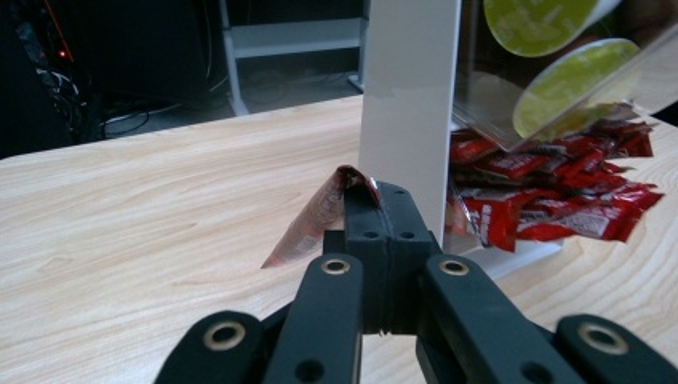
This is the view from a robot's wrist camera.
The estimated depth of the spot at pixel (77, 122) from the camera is 1.36 metres.
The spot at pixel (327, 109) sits 0.47 metres from the camera.
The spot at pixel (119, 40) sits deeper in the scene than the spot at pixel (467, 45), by 1.25 metres.
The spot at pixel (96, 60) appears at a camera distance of 1.49 metres.
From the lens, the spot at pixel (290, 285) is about 0.26 metres away.
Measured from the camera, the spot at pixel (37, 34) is 1.29 metres away.
